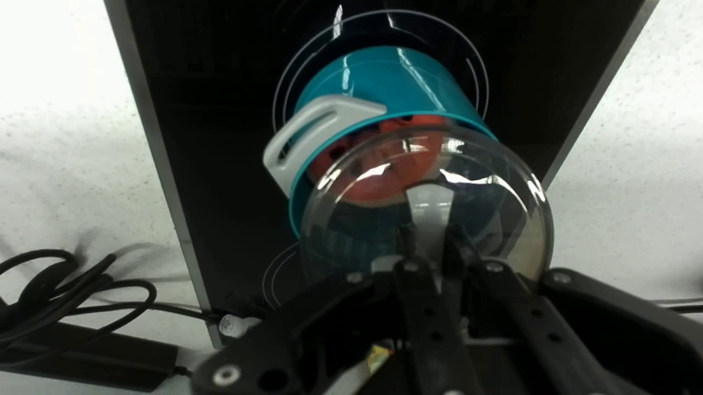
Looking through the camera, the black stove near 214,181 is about 0.292 metres away.
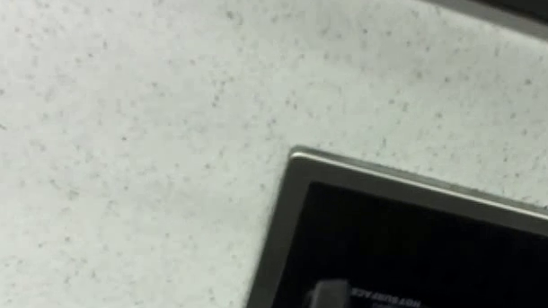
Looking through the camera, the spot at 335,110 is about 0.260 metres away.
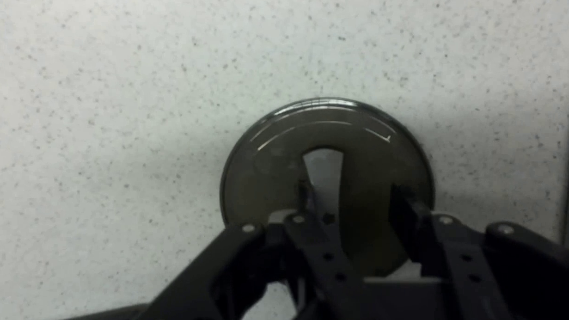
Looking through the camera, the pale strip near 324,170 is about 0.168 metres away.
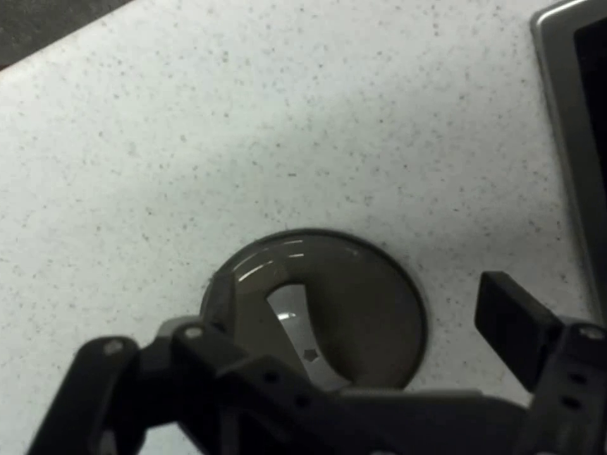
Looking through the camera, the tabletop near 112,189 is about 0.211 metres away.
